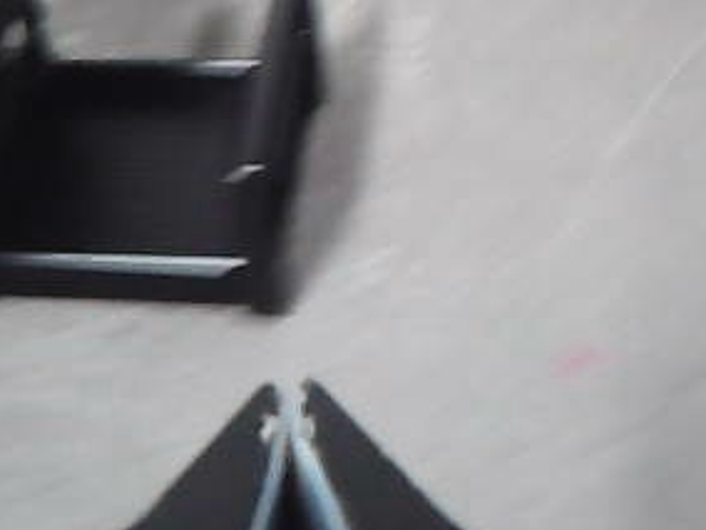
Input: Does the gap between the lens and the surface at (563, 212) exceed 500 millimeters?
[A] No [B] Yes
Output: A
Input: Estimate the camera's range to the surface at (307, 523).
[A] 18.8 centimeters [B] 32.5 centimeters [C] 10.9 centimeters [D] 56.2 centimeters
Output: C
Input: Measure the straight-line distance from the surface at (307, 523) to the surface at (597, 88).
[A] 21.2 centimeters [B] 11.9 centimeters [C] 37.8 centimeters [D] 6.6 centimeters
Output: C
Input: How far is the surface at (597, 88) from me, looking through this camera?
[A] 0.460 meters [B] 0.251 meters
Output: A
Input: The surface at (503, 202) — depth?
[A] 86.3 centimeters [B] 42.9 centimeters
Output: B
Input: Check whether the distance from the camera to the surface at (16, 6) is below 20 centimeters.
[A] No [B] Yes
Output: A
